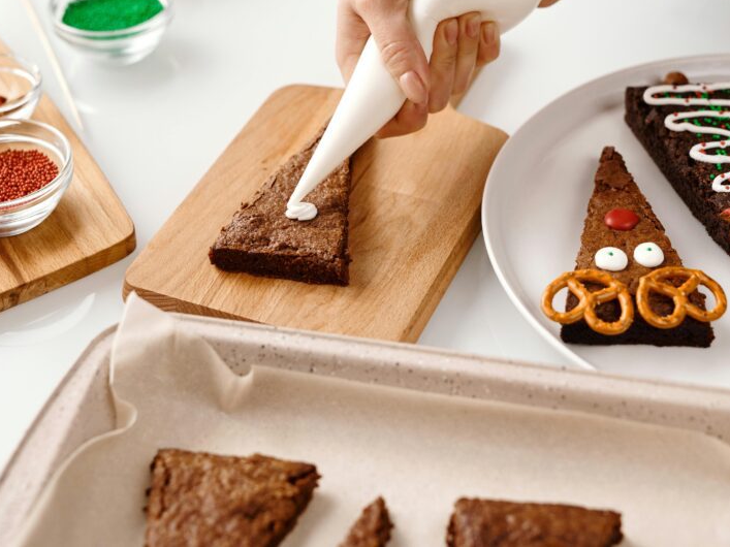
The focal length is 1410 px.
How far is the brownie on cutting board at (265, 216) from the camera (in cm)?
67.5
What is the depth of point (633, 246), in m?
0.678
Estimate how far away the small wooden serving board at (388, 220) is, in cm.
70.0
